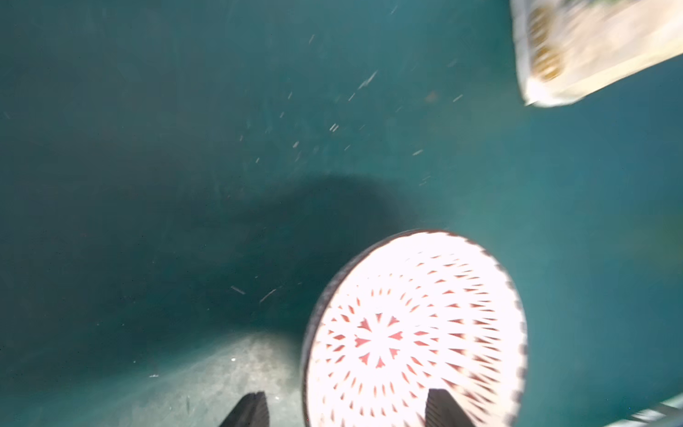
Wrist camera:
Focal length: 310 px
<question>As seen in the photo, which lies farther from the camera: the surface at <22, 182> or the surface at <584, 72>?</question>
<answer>surface at <584, 72></answer>
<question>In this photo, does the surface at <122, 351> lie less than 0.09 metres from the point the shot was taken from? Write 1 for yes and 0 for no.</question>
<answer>0</answer>
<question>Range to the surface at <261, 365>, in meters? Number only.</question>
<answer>0.163</answer>
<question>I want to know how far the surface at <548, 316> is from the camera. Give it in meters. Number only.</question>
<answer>0.239</answer>
